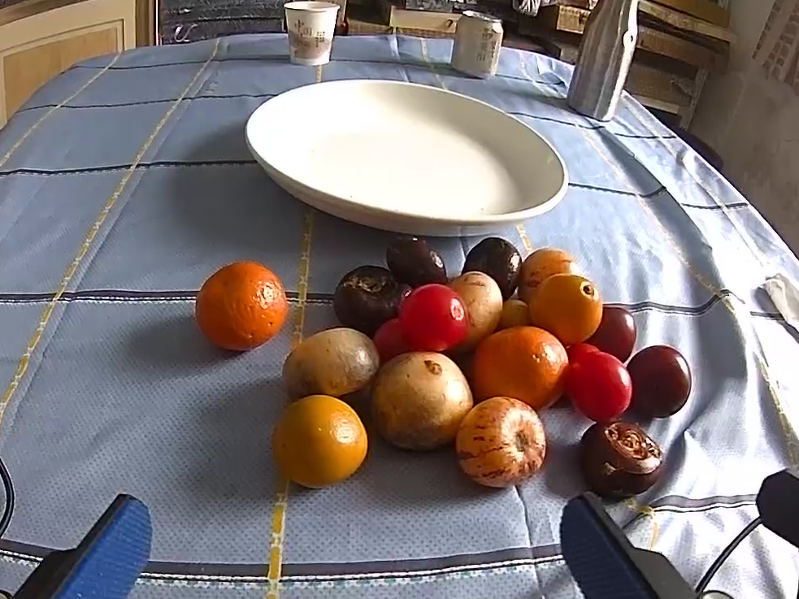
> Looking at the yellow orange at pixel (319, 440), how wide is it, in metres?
0.04
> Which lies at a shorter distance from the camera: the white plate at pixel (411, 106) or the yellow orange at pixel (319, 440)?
yellow orange
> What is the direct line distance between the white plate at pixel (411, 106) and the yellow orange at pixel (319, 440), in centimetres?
39
